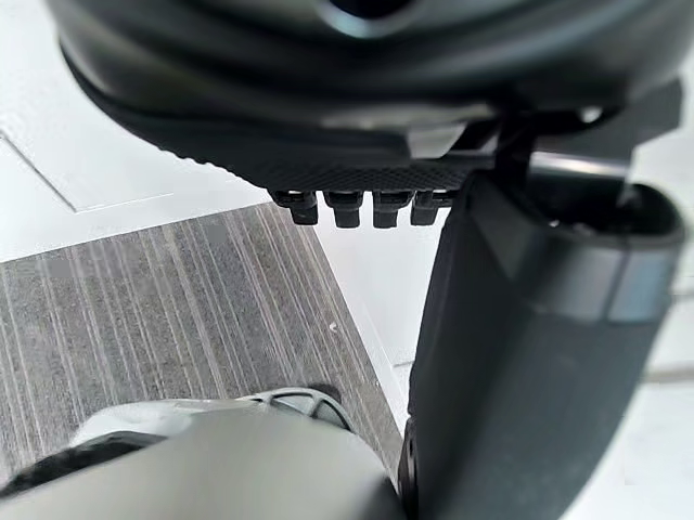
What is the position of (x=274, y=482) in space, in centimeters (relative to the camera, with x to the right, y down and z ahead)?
(-1.8, 4.3, 6.7)

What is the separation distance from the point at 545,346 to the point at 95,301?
0.74 metres

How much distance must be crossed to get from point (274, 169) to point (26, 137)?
0.49 m

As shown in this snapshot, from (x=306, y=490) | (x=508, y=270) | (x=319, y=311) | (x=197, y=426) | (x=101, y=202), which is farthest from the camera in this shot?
(x=319, y=311)

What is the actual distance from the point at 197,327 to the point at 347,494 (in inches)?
24.86

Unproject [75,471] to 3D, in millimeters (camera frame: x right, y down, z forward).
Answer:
(-72, 49, 79)

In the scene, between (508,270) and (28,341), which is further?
(28,341)

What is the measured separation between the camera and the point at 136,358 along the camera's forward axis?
22.66 inches

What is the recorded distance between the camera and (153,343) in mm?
589

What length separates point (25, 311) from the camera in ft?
1.79

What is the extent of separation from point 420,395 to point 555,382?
0.078ft

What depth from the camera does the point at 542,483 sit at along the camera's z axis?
5.2 cm

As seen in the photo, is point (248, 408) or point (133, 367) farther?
point (133, 367)

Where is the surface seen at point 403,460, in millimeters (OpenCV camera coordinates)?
(9, 41, 71)

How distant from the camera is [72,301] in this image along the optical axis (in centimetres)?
57.2

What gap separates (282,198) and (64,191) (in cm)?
55.2

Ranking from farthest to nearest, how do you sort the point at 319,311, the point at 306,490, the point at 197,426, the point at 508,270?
1. the point at 319,311
2. the point at 197,426
3. the point at 306,490
4. the point at 508,270

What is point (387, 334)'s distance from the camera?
566 millimetres

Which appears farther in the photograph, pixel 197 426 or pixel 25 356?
pixel 25 356

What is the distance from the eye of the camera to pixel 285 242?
71.6 centimetres

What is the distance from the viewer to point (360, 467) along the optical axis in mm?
83

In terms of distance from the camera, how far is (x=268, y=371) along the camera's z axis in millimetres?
630

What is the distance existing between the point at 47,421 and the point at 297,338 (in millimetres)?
419
